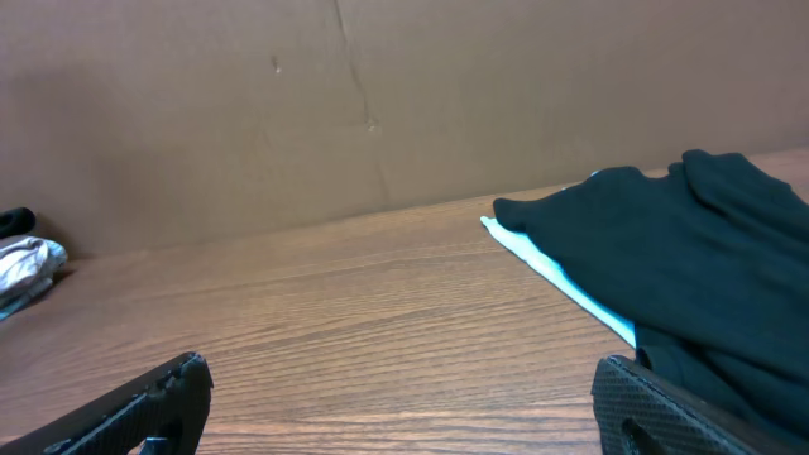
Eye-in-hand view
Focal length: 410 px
<question>gripper to the shirt at (681, 253): go left or go right?</question>
<answer>right</answer>
<question>How much more must the gripper move forward for its fingers to be level with the shirt at (681, 253) (metres)? A rough figure will do.</question>
<answer>0.26 metres</answer>
